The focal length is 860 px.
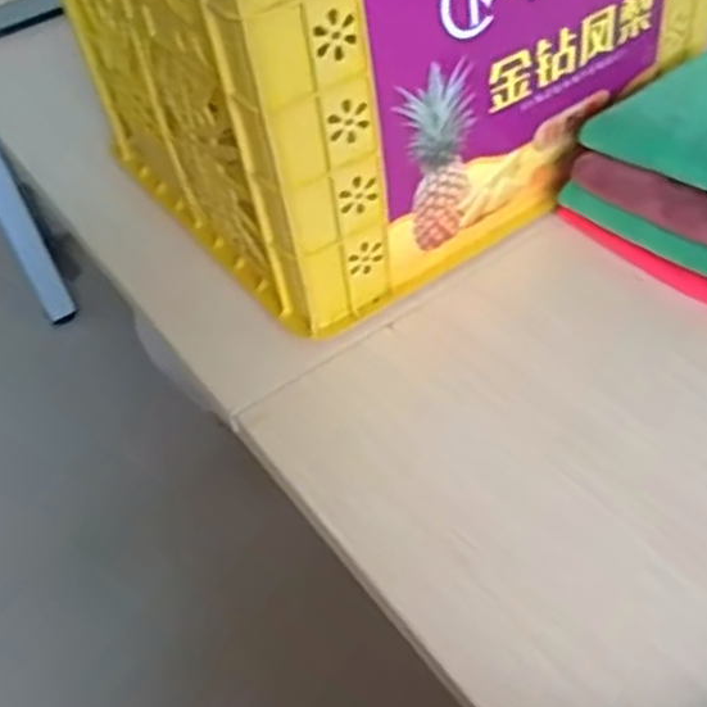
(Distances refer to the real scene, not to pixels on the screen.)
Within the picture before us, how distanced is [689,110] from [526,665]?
1.374ft

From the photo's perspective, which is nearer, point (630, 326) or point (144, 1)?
point (144, 1)

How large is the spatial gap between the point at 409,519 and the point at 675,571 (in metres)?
0.164

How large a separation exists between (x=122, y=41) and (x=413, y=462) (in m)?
0.387

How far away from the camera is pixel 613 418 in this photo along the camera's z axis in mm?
590

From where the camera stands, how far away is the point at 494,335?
64.7 cm

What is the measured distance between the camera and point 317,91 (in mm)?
523

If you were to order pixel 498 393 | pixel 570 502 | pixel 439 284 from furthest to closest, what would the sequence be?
pixel 439 284 > pixel 498 393 > pixel 570 502

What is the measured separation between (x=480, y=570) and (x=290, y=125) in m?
0.297

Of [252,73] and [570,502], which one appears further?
[570,502]

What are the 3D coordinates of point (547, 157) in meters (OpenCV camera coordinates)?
(0.158, -0.160, 0.688)

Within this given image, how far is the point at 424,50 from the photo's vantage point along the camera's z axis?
0.550 meters

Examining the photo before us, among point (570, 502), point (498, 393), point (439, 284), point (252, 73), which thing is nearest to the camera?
point (252, 73)

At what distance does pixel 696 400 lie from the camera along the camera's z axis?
0.594 meters

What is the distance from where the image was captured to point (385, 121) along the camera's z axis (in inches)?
22.27

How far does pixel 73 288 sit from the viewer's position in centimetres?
204.4

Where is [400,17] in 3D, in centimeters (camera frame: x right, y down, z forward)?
(3.0, -20.9, 52.6)

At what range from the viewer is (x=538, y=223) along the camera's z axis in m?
0.720

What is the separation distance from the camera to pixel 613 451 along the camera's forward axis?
572 millimetres

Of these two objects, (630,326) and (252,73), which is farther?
(630,326)

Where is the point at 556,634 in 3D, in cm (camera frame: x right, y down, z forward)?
(11.5, 15.8, 48.9)

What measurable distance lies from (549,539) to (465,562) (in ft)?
0.180

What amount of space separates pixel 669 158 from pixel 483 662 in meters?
0.361
